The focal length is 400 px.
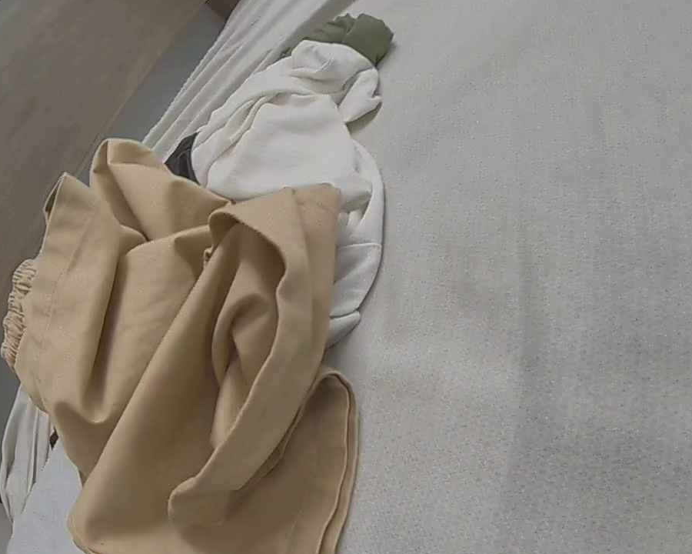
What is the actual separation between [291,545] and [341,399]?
2.48 inches

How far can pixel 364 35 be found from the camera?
30.7 cm

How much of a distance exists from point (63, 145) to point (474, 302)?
855 millimetres

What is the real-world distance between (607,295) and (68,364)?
8.35 inches

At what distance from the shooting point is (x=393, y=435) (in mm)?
149

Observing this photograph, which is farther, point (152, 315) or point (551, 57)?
point (551, 57)

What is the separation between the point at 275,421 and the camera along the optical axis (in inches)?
5.35

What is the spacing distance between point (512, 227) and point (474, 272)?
0.025m

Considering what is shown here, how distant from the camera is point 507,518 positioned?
4.29 inches

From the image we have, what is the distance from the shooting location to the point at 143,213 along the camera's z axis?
0.722 ft

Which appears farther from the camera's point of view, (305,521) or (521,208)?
(521,208)

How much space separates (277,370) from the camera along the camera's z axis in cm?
13.5

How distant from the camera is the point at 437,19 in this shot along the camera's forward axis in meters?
0.292

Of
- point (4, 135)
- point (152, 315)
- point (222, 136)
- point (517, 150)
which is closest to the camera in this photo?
point (152, 315)

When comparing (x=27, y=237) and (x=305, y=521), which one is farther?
(x=27, y=237)

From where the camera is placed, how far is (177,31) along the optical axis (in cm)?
90.9

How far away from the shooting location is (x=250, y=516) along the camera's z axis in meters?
0.145

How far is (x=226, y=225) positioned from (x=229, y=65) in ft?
1.901

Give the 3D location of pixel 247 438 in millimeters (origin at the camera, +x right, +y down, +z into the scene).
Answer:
(-33, 56, 128)

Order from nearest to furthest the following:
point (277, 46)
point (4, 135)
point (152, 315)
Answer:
point (152, 315), point (277, 46), point (4, 135)

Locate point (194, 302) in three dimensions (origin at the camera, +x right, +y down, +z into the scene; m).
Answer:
(-0.061, 0.009, 0.154)

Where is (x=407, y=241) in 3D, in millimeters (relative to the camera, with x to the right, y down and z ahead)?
(30, -18, 200)

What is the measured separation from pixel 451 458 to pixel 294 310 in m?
0.076
